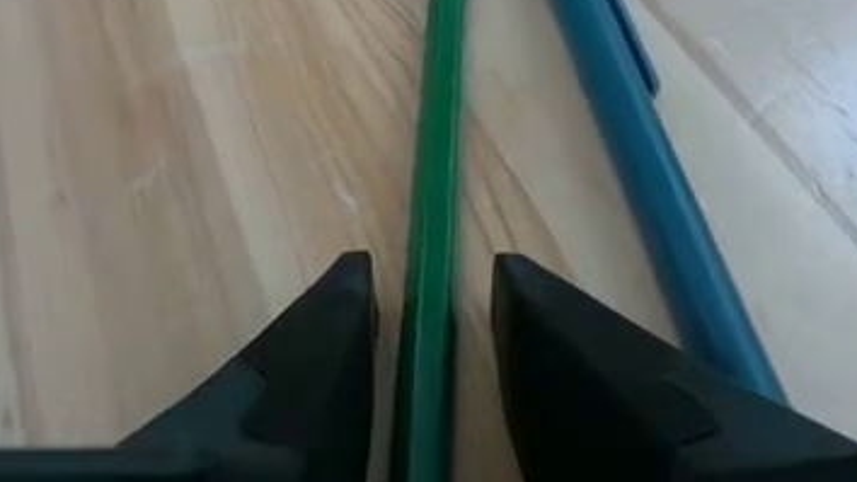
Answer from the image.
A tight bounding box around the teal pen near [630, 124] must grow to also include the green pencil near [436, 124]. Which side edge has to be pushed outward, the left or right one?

left

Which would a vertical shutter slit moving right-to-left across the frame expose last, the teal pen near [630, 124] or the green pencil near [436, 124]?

the green pencil

